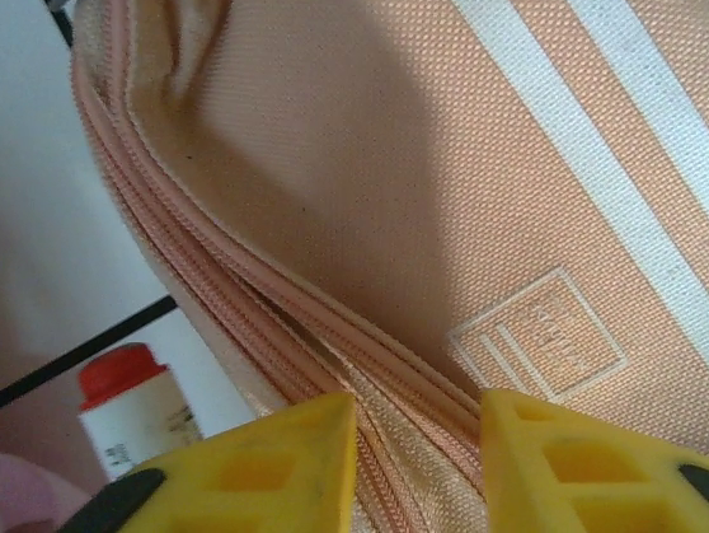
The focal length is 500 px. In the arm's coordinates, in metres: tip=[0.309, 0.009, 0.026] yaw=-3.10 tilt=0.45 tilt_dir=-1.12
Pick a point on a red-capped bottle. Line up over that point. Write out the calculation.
Red-capped bottle: pixel (127, 412)
Going straight down, the gripper lands at: (430, 389)
Offset right in the image ≈ -0.048 m
Offset up in the image ≈ 0.005 m, ignoring height (the point only appears below the landing spot because of the viewpoint)
Image right, in the arm's axes = (cos(yaw), sin(yaw)) = (cos(-3.10), sin(-3.10)) = (-0.999, -0.042)
Image up, in the arm's axes = (-sin(yaw), cos(yaw)) = (0.042, -0.999)
Move = offset right × image right + offset up × image up = -0.048 × (-0.999, -0.042) + 0.005 × (0.042, -0.999) = (0.048, -0.003) m
Target = tip + move = (0.309, 0.009) + (0.048, -0.003) = (0.357, 0.006) m
Distance to move = √(0.048² + (-0.003)²) = 0.048 m
Lined up before the move (within 0.02 m)? 0.048 ≥ 0.02, so no
